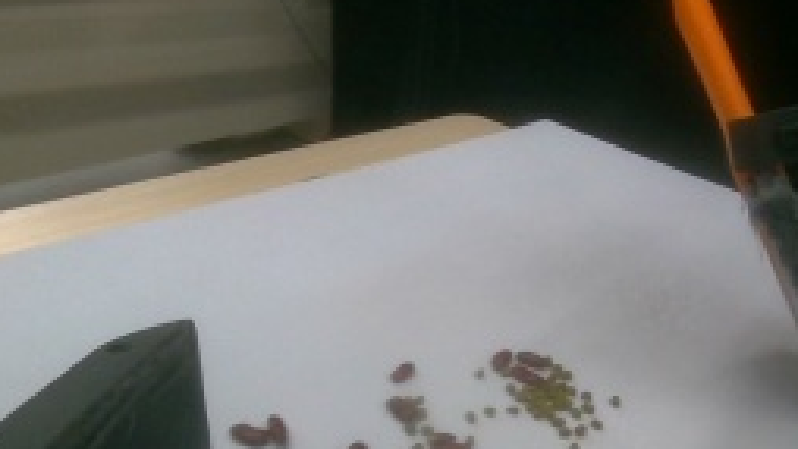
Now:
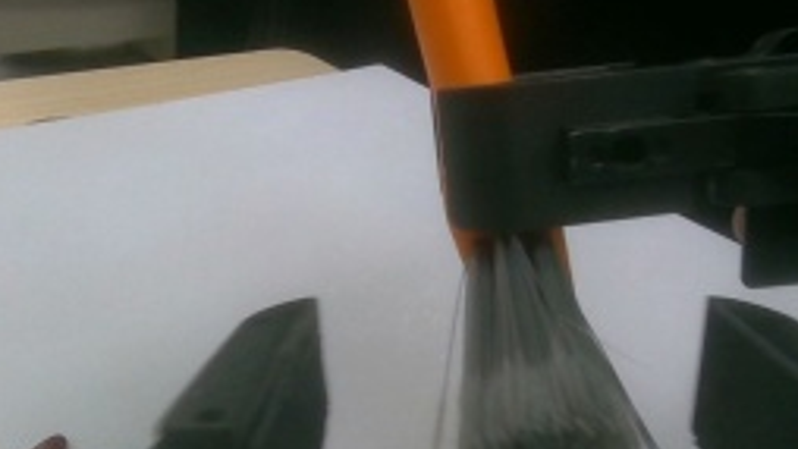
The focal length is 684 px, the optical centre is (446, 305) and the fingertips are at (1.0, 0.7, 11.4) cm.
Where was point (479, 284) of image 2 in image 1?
[753, 202]
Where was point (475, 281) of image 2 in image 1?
[750, 201]
